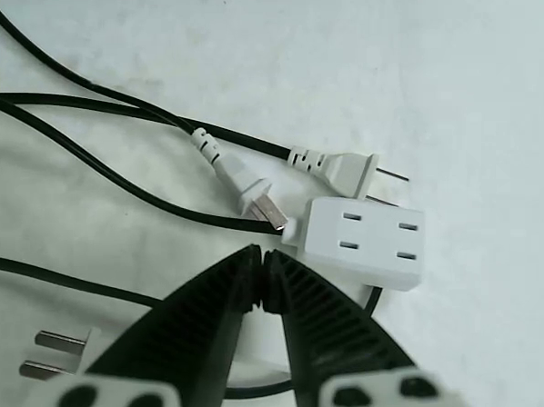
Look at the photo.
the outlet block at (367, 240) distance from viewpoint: 0.16 m
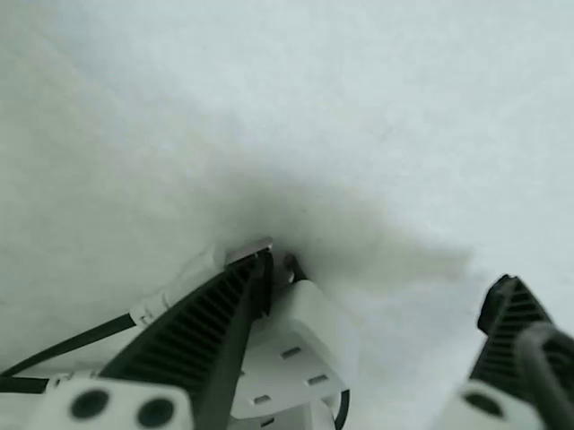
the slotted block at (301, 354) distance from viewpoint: 0.12 m
